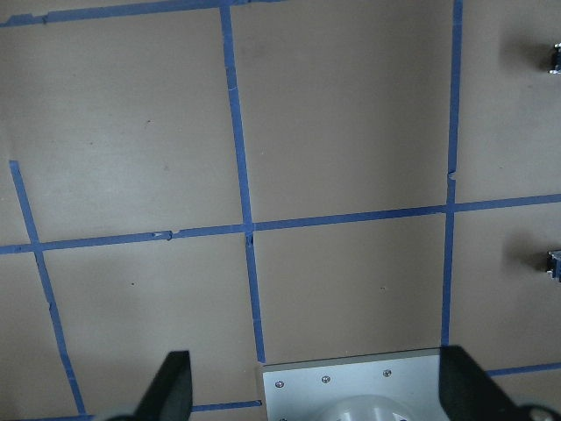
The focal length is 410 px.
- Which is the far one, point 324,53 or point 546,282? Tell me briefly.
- Point 546,282, it's more distant.
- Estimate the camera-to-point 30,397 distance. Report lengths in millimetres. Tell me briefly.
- That's 536 millimetres.
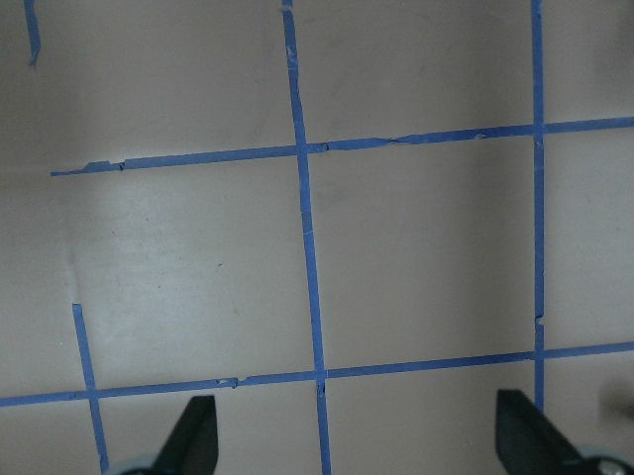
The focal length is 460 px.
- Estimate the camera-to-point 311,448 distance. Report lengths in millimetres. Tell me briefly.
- That's 516 millimetres.
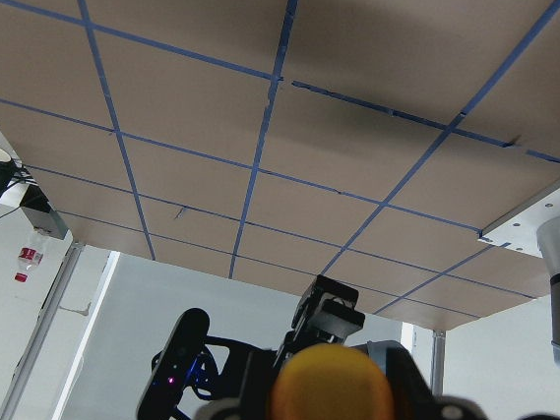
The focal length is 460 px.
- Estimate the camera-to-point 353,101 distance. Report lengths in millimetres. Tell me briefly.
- That's 598 millimetres.
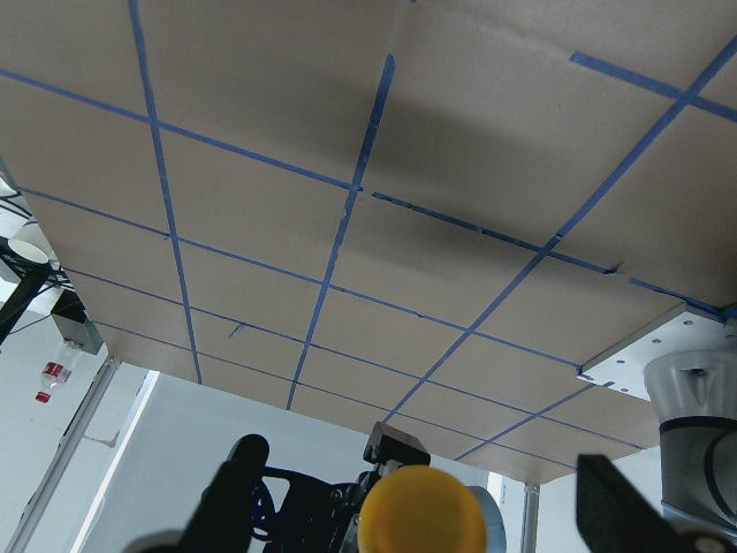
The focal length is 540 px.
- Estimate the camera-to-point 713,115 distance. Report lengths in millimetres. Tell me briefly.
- That's 449 millimetres.
